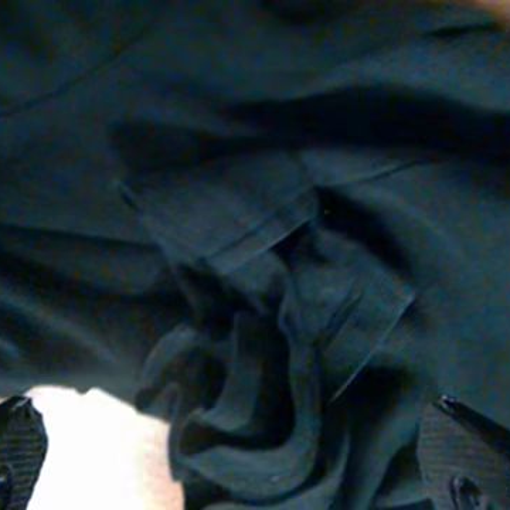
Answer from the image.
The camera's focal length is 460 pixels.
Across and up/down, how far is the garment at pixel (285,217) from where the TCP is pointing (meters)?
Right by 0.019 m; up by 0.016 m
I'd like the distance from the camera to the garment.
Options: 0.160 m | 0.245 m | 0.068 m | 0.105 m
0.160 m
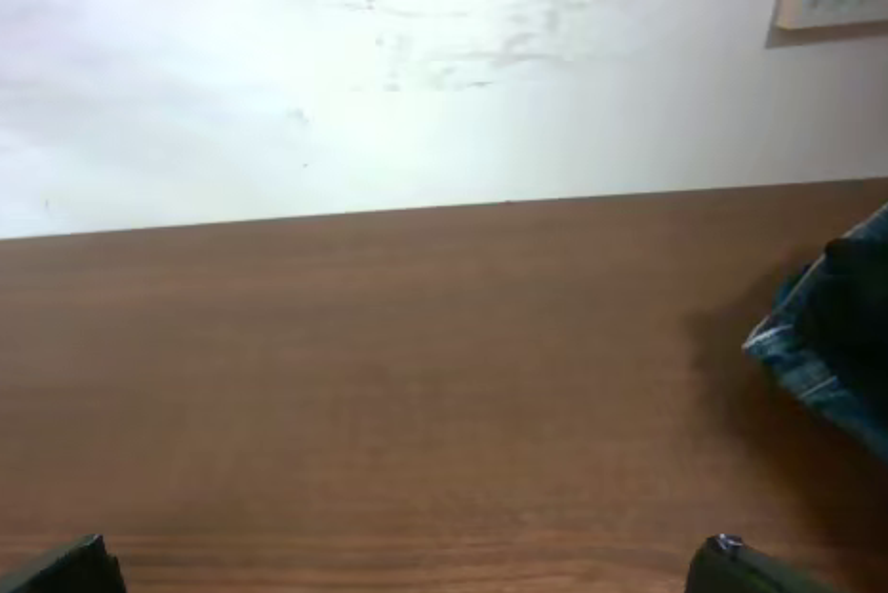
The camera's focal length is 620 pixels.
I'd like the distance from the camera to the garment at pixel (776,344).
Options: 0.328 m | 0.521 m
0.328 m
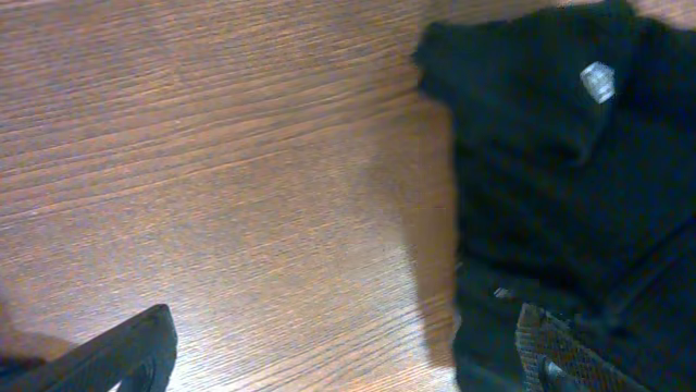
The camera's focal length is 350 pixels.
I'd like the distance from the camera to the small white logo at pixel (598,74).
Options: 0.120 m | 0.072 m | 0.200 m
0.200 m
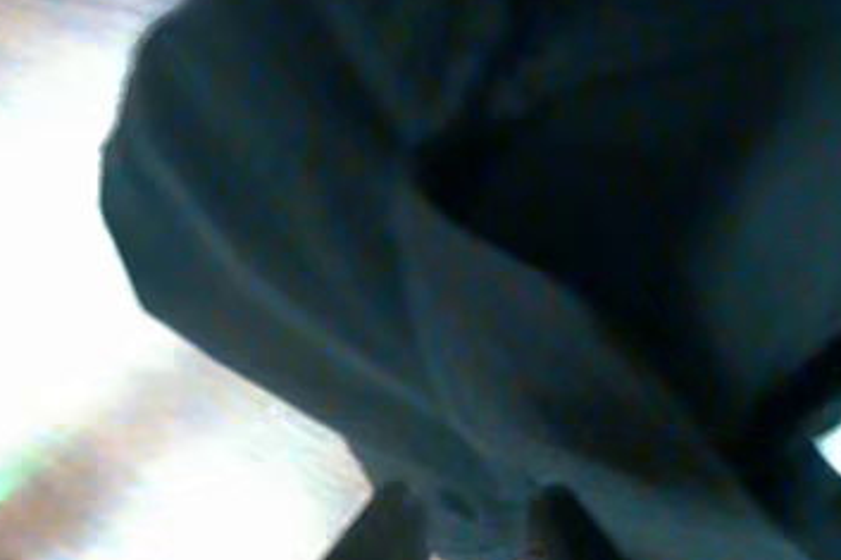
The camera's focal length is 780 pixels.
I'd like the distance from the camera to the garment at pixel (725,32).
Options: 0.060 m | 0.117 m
0.117 m
